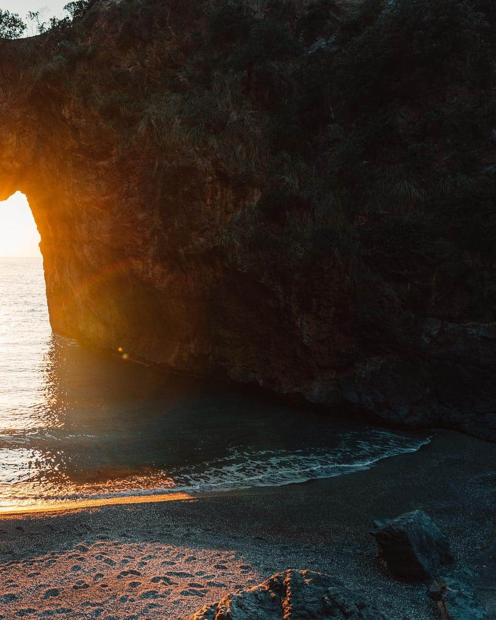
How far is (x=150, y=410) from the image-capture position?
10141 millimetres

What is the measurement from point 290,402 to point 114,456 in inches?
180

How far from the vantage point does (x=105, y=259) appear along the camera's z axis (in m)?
14.4

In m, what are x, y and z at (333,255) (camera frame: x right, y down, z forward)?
(1.83, -1.18, 9.88)

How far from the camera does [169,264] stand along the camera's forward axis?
12539 mm

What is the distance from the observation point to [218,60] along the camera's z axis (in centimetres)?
1319

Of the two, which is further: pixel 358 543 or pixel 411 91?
pixel 411 91

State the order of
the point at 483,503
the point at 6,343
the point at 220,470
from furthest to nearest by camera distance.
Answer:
the point at 6,343, the point at 220,470, the point at 483,503

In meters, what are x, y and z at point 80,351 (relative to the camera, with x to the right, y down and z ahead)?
(-6.08, 1.49, 16.66)

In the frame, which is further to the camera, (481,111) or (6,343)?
(6,343)

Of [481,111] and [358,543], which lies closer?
[358,543]

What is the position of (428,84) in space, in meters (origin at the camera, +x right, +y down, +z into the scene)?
(4.11, -5.13, 10.46)

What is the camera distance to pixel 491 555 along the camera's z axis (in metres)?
4.77

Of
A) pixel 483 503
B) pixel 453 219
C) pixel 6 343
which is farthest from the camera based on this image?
pixel 6 343

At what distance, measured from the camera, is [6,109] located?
44.7ft

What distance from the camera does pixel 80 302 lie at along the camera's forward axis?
1705 cm

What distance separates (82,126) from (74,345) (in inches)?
332

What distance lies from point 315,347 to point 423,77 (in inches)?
261

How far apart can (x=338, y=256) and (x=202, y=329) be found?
178 inches

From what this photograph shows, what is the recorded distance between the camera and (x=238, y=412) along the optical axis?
10180mm

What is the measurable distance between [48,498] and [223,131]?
30.6 ft

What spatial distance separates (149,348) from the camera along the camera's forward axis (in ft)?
46.9

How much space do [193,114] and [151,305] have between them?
5.45 m
